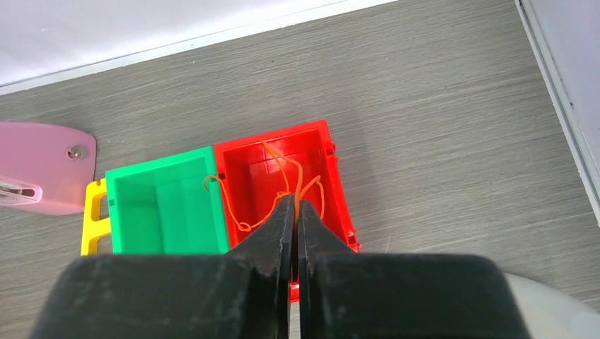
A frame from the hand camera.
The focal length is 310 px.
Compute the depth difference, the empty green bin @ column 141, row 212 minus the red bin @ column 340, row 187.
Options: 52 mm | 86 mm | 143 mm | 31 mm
52 mm
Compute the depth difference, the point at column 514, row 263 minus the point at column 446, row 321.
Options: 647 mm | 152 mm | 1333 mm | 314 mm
314 mm
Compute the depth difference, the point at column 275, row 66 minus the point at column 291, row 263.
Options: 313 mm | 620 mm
313 mm
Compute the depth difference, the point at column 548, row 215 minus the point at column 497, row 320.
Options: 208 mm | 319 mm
319 mm
